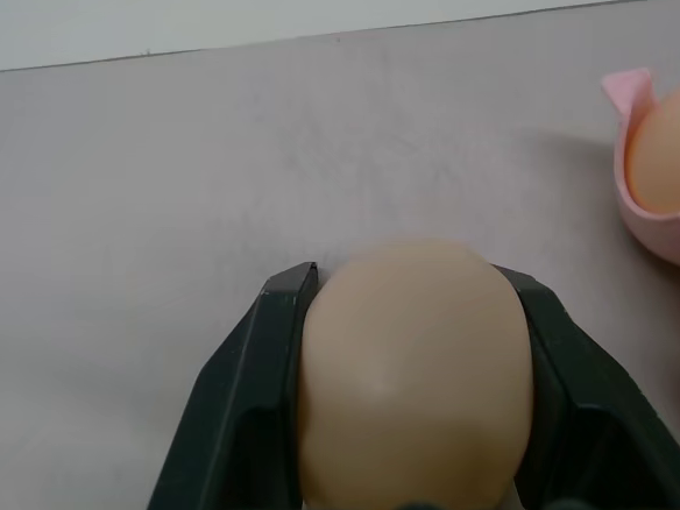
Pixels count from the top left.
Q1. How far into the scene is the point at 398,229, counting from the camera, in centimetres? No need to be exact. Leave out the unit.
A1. 11

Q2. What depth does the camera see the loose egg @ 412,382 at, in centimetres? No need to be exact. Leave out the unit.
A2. 6

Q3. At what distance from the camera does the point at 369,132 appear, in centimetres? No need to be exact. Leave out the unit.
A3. 13

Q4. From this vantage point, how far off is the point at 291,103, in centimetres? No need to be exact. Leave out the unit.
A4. 14

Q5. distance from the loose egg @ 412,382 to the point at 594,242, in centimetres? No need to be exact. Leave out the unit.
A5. 7

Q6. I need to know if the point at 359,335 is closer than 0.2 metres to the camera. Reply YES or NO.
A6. YES.

